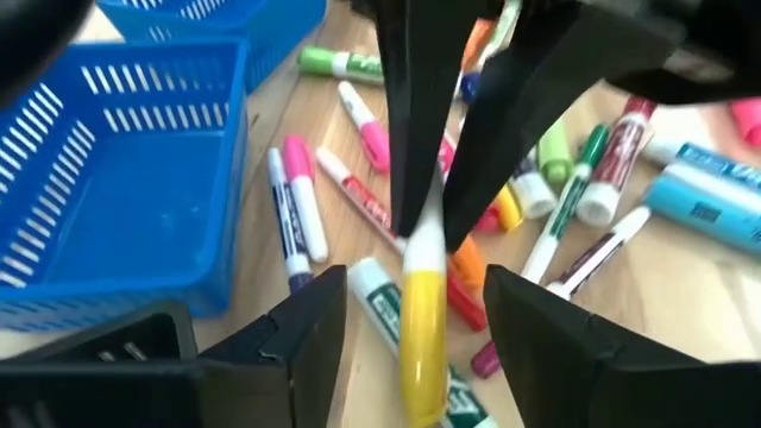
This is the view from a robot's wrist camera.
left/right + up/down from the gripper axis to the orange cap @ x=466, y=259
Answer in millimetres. right 30 millimetres, down 28 millimetres
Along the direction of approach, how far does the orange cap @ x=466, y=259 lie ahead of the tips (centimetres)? 7.3 centimetres
